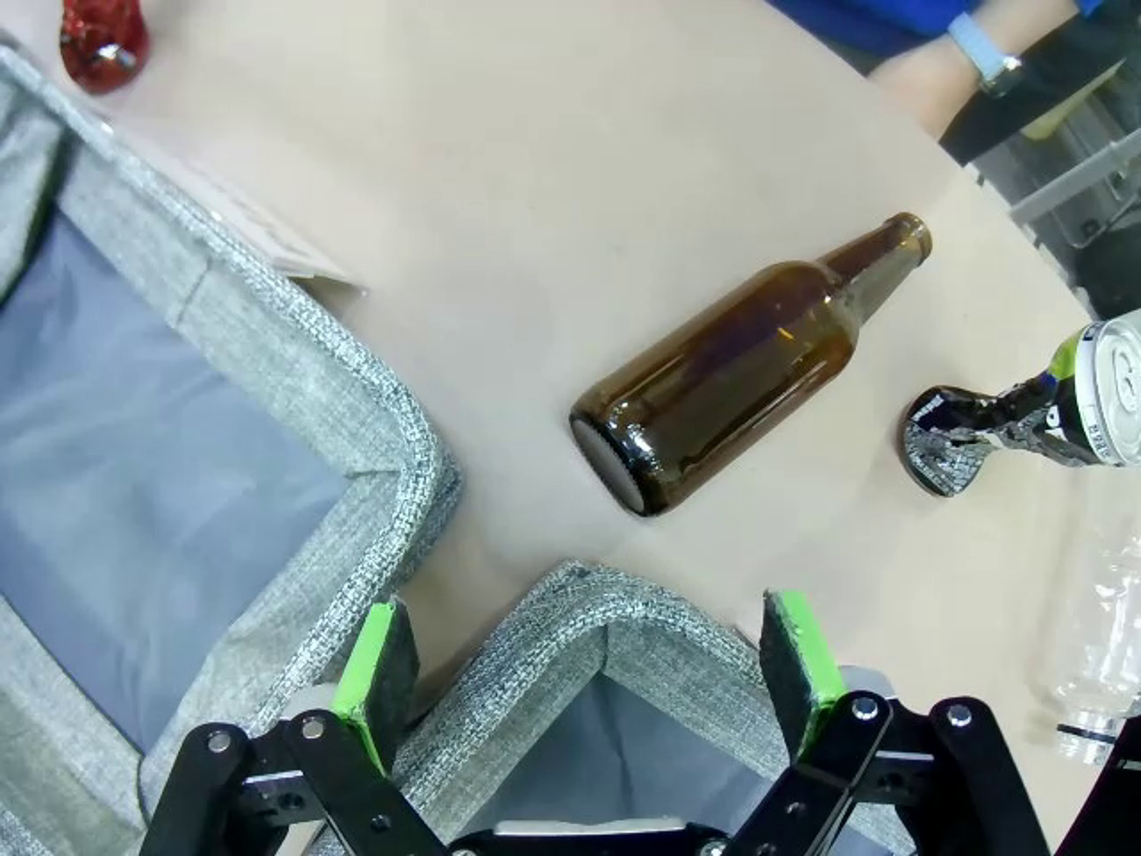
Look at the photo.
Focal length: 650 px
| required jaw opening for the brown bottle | 4.9 cm |
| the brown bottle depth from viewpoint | 22.1 cm |
